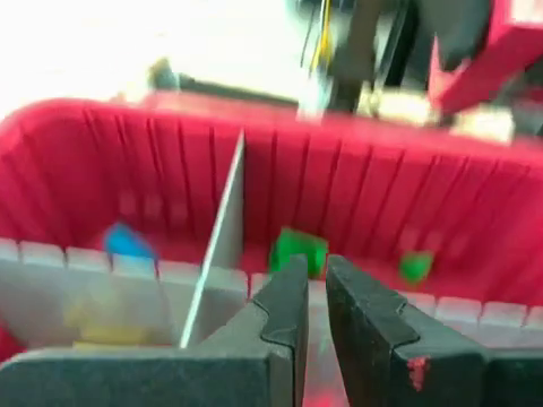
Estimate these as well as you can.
- the green block at pixel [414, 267] → the grey divider at pixel [210, 278] length: 31.4 cm
- the green block at pixel [414, 267] width (real): 4.0 cm
- front-most of the grey divider at pixel [210, 278], the green block at pixel [414, 267]: the grey divider
